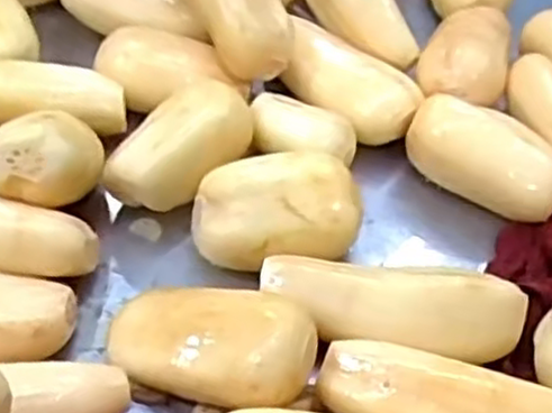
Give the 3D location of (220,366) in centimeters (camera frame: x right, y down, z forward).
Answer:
(-3.5, 10.1, 52.0)

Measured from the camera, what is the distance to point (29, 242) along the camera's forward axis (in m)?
0.58

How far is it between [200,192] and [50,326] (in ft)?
0.49

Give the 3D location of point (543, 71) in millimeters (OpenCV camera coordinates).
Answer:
(234, -118, 745)

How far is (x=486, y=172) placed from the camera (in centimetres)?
66.7

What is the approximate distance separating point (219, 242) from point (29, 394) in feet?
0.59

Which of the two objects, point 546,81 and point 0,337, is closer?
point 0,337

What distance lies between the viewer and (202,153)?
2.079 ft

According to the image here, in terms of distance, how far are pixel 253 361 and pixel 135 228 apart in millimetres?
195

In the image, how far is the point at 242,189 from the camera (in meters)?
0.61

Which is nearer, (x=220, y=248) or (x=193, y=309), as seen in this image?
(x=193, y=309)

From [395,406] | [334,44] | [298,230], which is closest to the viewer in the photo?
[395,406]

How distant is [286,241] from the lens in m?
0.61

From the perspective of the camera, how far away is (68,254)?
58.9 cm

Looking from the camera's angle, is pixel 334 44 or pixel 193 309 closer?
pixel 193 309

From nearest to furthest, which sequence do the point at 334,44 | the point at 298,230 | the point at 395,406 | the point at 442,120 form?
the point at 395,406, the point at 298,230, the point at 442,120, the point at 334,44

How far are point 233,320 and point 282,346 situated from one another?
38 mm

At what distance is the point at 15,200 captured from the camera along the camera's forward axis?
607mm

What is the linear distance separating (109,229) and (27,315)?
0.12 meters

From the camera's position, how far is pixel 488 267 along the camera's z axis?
2.180 feet

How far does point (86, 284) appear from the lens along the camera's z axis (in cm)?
62.4

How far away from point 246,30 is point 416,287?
27.2 cm

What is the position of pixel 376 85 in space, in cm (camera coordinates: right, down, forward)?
(8.5, -10.3, 72.5)
